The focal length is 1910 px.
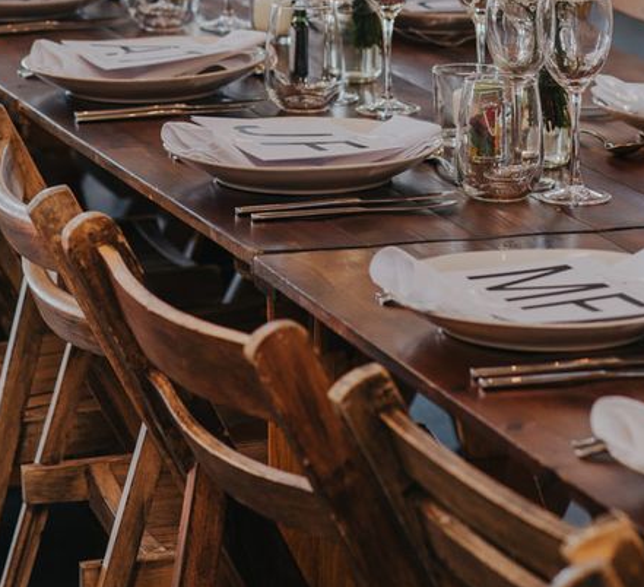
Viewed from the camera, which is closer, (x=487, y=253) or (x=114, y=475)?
(x=487, y=253)

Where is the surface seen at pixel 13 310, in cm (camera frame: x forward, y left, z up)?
(303, 49, -3)

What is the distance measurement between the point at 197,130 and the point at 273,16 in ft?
0.89

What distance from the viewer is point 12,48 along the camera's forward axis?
3.23 m

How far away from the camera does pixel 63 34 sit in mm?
3322

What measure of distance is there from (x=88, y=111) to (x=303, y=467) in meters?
1.32

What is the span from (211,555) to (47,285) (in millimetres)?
448

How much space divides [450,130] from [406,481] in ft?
3.49

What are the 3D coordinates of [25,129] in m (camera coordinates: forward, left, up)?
(3.18, 0.49, 0.27)

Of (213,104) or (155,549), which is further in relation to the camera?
(213,104)

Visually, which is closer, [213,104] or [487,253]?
[487,253]

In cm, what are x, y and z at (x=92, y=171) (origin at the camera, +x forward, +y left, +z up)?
(451, 54, 29)

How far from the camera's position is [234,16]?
132 inches

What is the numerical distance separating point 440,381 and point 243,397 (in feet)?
0.58

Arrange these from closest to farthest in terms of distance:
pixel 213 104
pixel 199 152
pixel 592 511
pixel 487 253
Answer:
pixel 592 511 → pixel 487 253 → pixel 199 152 → pixel 213 104

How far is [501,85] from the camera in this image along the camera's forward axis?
2250mm

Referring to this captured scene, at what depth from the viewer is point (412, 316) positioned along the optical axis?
189 centimetres

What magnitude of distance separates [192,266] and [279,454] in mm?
1029

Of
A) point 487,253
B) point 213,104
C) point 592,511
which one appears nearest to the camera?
point 592,511

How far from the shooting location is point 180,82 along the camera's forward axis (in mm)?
2779

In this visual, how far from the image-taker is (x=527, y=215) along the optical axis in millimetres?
2238

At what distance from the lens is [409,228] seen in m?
2.18

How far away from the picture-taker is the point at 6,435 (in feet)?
8.53
